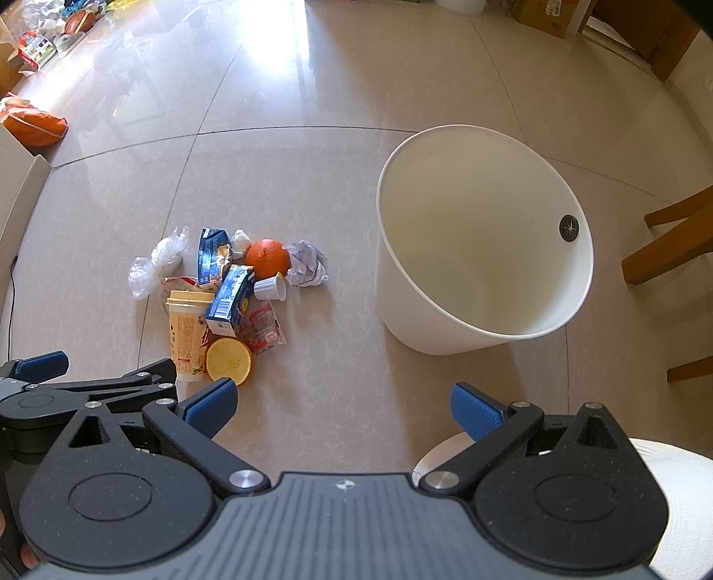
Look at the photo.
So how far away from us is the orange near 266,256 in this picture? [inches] 19
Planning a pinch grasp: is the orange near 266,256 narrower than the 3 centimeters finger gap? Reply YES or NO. NO.
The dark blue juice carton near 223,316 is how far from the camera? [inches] 16
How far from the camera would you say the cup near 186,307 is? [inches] 17
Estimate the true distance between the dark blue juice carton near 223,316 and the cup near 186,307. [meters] 0.07
